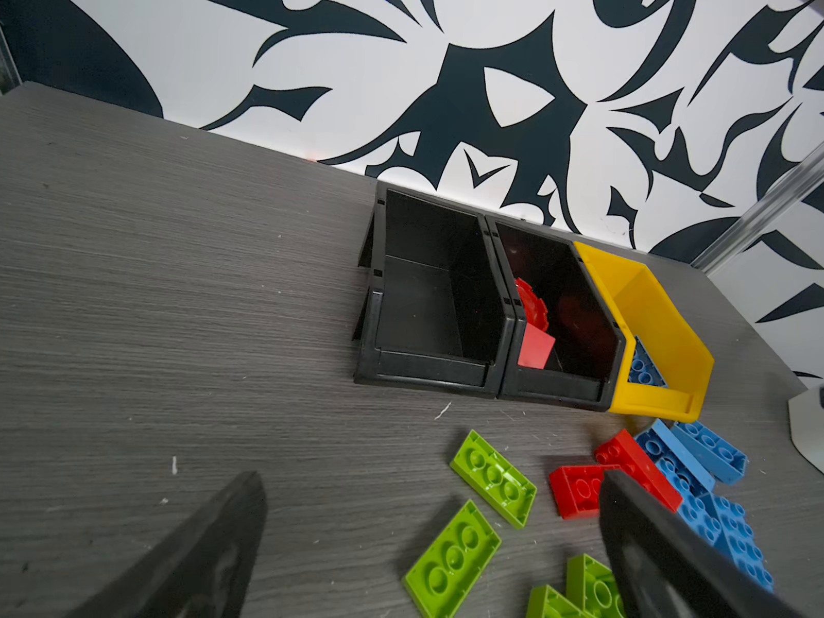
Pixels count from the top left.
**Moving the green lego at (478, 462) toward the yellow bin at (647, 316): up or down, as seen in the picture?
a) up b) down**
a

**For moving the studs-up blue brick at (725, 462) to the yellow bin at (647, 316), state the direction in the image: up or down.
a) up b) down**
a

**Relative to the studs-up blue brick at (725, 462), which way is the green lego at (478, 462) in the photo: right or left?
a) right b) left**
b

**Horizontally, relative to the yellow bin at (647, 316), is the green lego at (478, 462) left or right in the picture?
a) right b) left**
b

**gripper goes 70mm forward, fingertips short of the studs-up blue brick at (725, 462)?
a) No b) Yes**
b

